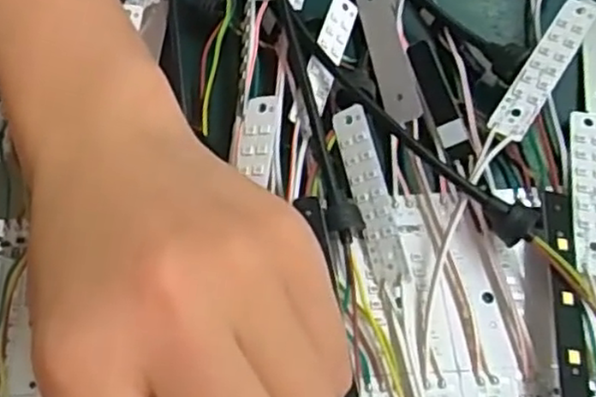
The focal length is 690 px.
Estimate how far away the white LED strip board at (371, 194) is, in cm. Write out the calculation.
Opposite edges: (347, 108), (395, 285)
Physical span ≈ 5.9 cm
Span in the image = √((395 - 347)² + (285 - 108)²) = 183 px
Distance = focal length × physical span / span in the image = 690 × 5.9 / 183 = 22.2 cm
